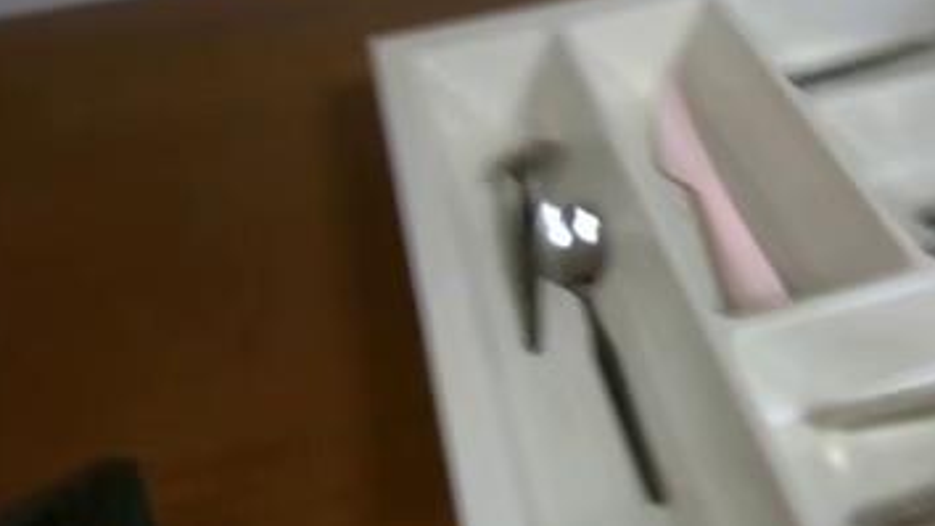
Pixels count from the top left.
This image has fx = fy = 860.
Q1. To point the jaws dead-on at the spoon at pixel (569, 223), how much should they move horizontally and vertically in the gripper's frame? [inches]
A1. right 0.1, down 3.8

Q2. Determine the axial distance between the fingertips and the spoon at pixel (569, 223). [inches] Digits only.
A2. 9.8

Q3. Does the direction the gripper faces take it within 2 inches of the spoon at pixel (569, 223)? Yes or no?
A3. No.

